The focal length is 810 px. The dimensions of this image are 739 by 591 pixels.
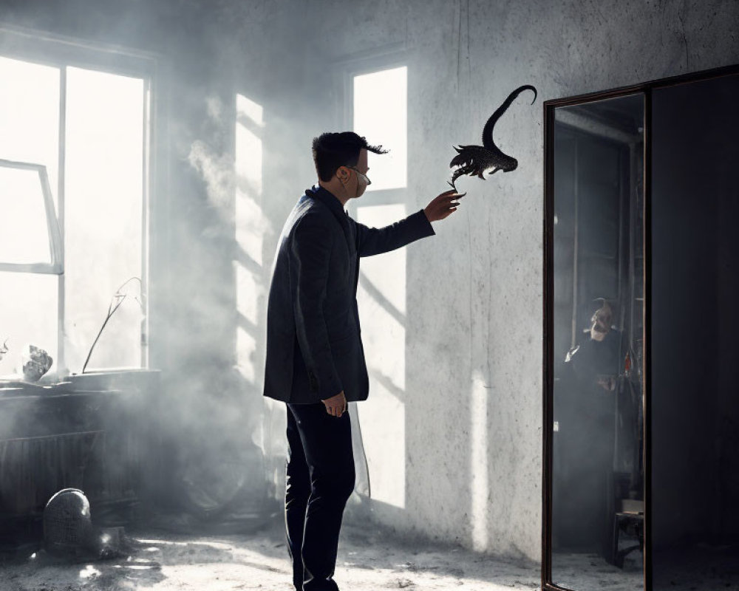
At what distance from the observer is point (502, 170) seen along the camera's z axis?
137 inches

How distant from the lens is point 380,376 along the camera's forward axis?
13.2ft

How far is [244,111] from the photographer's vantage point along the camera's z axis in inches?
174

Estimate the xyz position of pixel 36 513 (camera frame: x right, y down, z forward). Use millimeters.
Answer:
(-1585, 1040, 3857)

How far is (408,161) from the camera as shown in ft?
12.8

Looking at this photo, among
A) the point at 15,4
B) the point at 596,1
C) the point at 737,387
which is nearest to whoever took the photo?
the point at 737,387

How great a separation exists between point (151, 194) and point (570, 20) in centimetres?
238

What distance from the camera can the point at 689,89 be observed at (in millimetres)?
2703

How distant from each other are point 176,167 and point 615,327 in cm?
265

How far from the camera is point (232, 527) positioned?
4078 mm

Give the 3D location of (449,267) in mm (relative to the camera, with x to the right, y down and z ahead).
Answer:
(370, -128, 3742)

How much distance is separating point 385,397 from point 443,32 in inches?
69.0

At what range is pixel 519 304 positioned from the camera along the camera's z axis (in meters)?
3.50

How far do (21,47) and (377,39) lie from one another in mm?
1776

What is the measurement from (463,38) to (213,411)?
2326mm

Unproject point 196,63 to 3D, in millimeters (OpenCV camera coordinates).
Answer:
(-960, -1283, 4488)

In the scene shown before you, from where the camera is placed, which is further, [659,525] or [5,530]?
[5,530]

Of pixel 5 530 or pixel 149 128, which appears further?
pixel 149 128

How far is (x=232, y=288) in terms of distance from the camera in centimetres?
446

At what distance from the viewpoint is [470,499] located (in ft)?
11.9

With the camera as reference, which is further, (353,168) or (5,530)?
(5,530)

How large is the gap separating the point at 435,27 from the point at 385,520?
7.75ft

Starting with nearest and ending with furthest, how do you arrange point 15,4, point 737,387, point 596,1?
point 737,387 < point 596,1 < point 15,4
